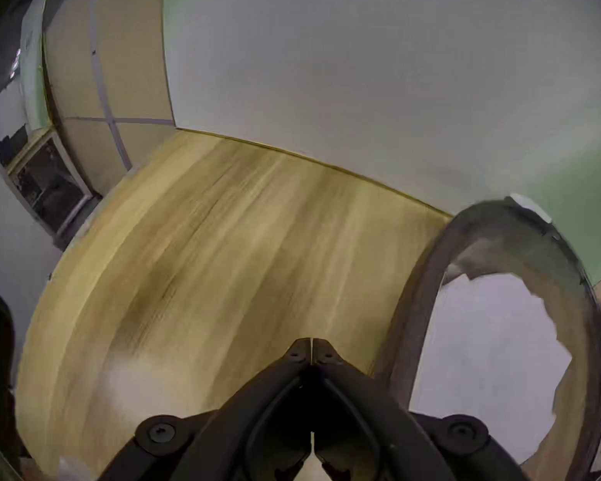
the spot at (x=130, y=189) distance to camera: 32.2 cm
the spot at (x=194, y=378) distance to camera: 18.7 cm
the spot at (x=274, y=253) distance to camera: 28.0 cm
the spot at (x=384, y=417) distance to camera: 4.8 cm
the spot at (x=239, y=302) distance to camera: 24.0 cm
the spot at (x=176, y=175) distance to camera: 34.7 cm
